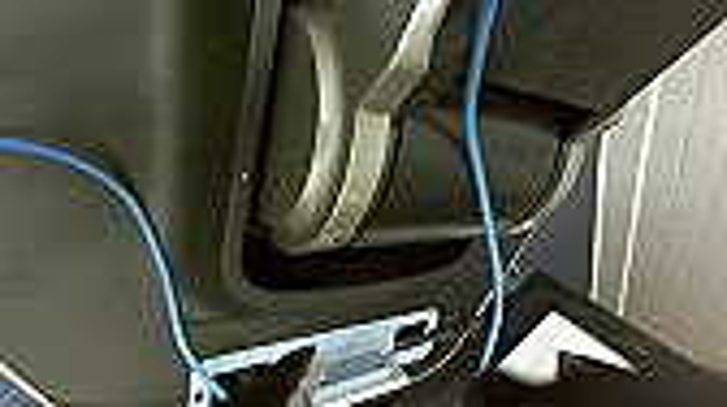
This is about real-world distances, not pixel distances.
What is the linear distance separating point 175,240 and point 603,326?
0.871 m

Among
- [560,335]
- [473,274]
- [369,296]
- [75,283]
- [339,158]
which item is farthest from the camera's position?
[560,335]

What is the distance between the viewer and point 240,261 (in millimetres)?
211

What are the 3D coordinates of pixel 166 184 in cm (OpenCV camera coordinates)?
(-9.9, -1.6, 19.9)

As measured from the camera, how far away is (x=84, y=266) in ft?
0.624

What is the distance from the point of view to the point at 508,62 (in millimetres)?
144

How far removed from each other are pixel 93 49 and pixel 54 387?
0.171 m

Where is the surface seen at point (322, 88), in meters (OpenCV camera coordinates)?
(-0.014, -0.049, 0.150)

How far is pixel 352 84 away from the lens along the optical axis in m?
0.145

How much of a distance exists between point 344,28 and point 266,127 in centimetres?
6.5

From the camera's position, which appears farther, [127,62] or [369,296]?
[369,296]

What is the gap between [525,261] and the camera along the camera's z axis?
120.6cm

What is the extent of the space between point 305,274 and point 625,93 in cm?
20.5

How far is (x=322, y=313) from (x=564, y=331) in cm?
72.1

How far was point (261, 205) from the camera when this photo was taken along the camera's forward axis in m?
0.198

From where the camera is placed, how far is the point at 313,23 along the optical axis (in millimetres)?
157

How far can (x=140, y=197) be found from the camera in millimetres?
196

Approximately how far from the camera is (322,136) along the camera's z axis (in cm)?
15.1

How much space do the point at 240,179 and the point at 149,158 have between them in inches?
1.90

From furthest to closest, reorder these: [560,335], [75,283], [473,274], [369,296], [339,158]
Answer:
1. [560,335]
2. [473,274]
3. [369,296]
4. [75,283]
5. [339,158]

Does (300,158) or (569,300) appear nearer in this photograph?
(300,158)

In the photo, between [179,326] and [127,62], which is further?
[179,326]

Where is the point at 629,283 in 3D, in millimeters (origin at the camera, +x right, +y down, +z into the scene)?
(960, 246, 1365)
